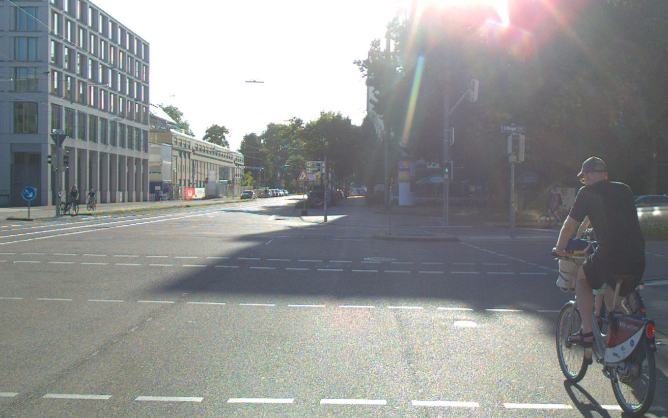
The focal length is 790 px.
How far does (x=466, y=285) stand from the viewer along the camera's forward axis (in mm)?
13777

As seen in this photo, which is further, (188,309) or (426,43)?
(426,43)

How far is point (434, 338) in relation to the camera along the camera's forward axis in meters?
8.75

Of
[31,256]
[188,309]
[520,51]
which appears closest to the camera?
[188,309]

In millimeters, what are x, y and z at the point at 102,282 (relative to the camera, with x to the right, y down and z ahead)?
(-3818, 1151, 13403)

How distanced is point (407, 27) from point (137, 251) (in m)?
34.0

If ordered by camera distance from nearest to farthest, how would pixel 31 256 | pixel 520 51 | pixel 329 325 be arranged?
1. pixel 329 325
2. pixel 31 256
3. pixel 520 51

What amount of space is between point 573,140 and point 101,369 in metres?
41.3

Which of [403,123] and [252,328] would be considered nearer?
[252,328]

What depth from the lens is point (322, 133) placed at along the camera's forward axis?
77049mm

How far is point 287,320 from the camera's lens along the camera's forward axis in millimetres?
9766

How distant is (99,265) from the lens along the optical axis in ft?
53.3

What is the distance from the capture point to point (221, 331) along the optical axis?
354 inches

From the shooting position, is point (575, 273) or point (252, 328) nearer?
point (575, 273)

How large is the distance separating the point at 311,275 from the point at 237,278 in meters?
1.55

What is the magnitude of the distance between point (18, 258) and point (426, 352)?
12.1 m

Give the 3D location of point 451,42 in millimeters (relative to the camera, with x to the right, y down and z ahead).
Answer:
(6674, -9047, 44688)

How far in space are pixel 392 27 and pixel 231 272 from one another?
125 ft

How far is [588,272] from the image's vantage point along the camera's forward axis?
6.40m

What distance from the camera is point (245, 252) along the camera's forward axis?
19.8 m

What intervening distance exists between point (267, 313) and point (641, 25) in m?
38.8

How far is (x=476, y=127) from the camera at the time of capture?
43.6m

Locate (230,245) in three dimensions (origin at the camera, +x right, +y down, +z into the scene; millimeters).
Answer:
(-2821, 941, 21827)
